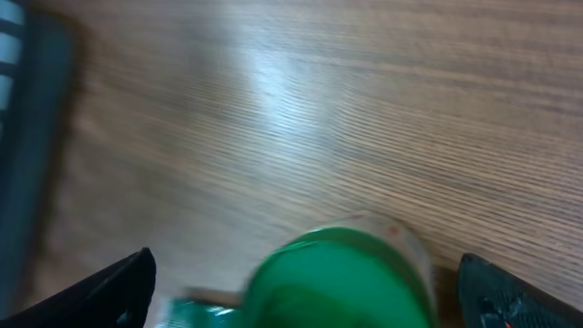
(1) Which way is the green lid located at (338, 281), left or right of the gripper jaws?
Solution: right
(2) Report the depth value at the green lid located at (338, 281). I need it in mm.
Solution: 97
